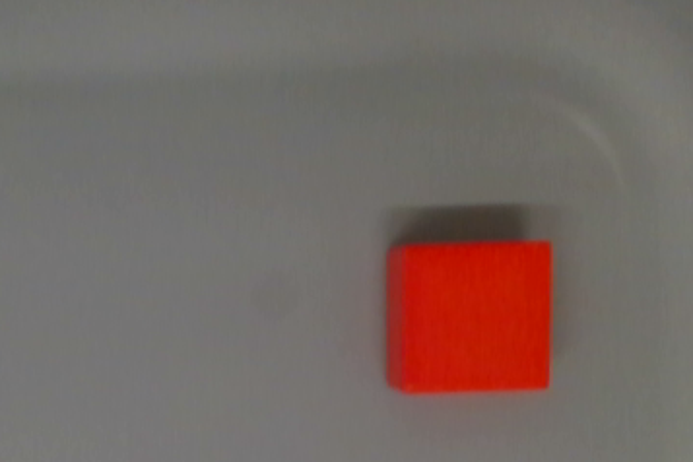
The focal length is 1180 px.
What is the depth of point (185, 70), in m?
0.358
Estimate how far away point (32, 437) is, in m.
0.364
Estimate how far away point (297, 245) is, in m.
0.365
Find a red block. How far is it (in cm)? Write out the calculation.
Location: (466, 303)
Edge pixels: (386, 319), (549, 315)
Apparent size = √((549 - 386)² + (319 - 315)²) = 163 px
True size ≈ 4.7 cm
Depth = focal length · true size / apparent size = 1180 · 4.7 / 163 = 34.0 cm
